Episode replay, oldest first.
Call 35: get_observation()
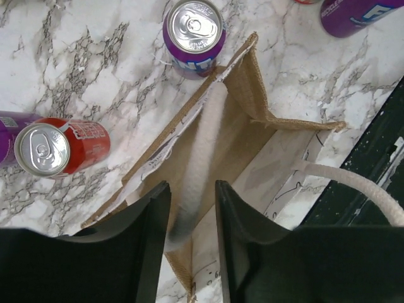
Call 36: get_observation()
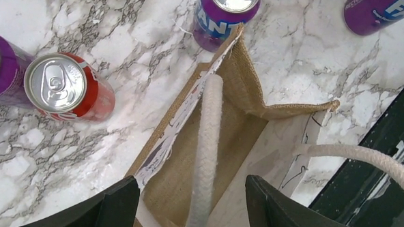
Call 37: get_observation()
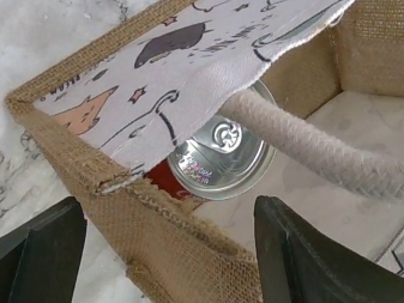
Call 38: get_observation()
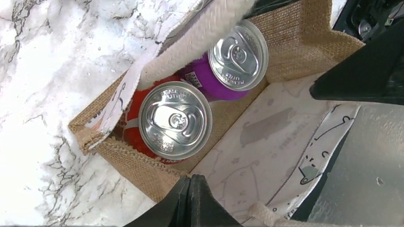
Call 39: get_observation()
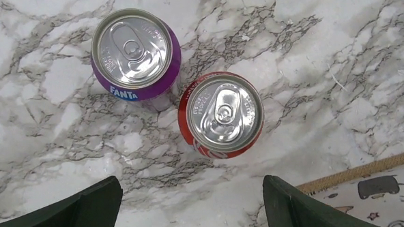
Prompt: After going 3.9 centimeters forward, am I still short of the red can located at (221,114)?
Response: Yes

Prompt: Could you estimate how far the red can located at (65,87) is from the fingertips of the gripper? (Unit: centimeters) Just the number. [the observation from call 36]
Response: 16.7

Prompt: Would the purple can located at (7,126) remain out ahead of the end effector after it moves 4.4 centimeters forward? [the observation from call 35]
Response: Yes

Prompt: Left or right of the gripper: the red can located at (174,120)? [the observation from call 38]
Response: left

